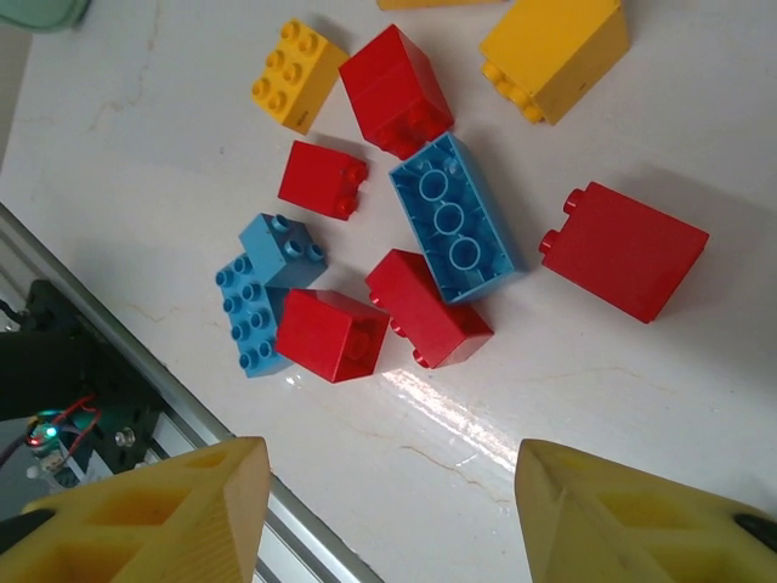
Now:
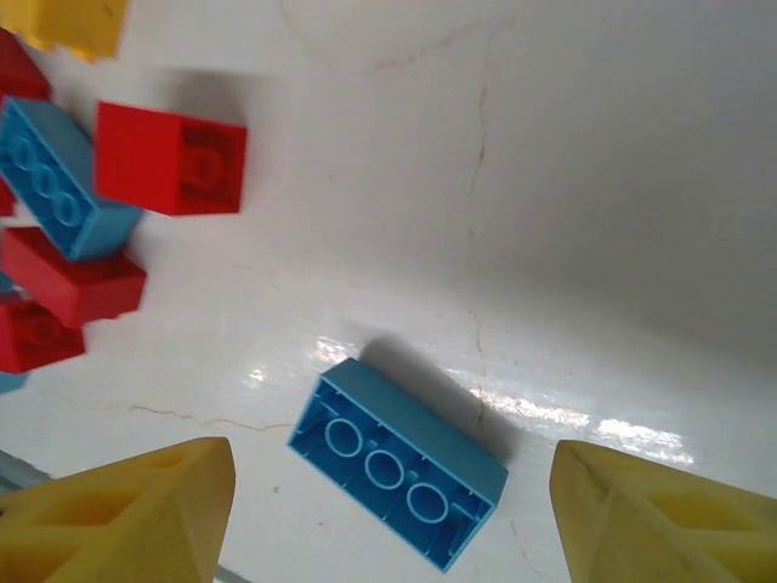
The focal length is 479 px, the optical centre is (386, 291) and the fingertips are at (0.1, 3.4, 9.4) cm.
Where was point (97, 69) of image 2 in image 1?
[523, 126]
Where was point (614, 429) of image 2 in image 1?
out of view
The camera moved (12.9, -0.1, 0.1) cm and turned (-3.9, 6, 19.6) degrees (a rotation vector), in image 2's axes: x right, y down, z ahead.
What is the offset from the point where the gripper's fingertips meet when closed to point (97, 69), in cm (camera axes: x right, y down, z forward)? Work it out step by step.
Same point in image 1: (523, 126)
Lens distortion: small
Corrected for the turn = (523, 126) rotated by (3.9, -6, -19.6) degrees = (405, 64)
Disparity in x = 405 − 97 = 308 px
Pixels from centre = 405 − 386 = 19 px
Depth = (focal length × move right − pixels from centre × move ahead) / disparity = (479 × 12.9 − 19 × 0.1) / 308 = (6179.1 − 1.9) / 308 = 6177.2 / 308 = 20.1 cm
Right of the camera ≈ -12.3 cm
Down from the camera ≈ -9.4 cm
Offset = (right, down, depth) − fingertips = (-12.3, -9.4, 20.1) − (0.1, 3.4, 9.4) = (-12.4, -12.8, 10.7) cm
Between the fingers? no
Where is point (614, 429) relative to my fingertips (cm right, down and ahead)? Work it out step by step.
Same point in image 1: out of view, so can't triangulate
Depth by eye ≈ 13.6 cm
Right of the camera ≈ 6.6 cm
Down from the camera ≈ 4.0 cm
Offset = (right, down, depth) − fingertips = (6.6, 4.0, 13.6) − (0.1, 3.4, 9.4) = (6.5, 0.6, 4.2) cm
Between the fingers? no
